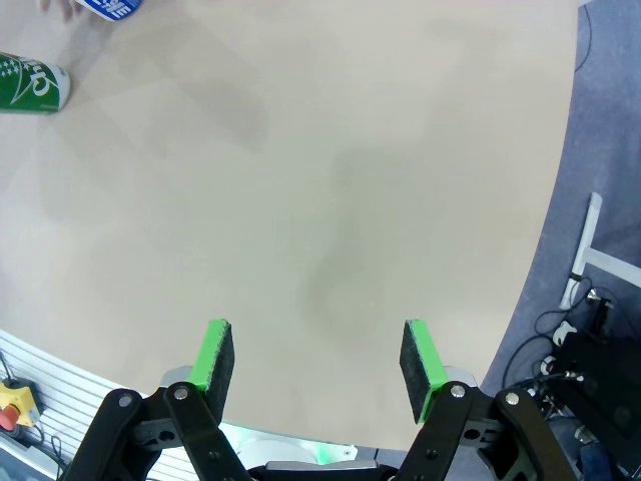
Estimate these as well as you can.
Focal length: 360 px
depth from camera for the green can at pixel x=30, y=84

8.1 inches

how far apart point x=123, y=84 and the green can at pixel x=30, y=84

3.7 inches

Compute the norm of the vector from point x=84, y=64 to point x=551, y=332.

64.4 inches

How far away from the viewer does point x=551, y=332 sit?

49.6 inches

Which is farther out, point x=346, y=301 or point x=175, y=455?

point x=175, y=455

I need the actual distance from point x=346, y=301 to point x=100, y=23, not the on-screen one.

14.7 inches

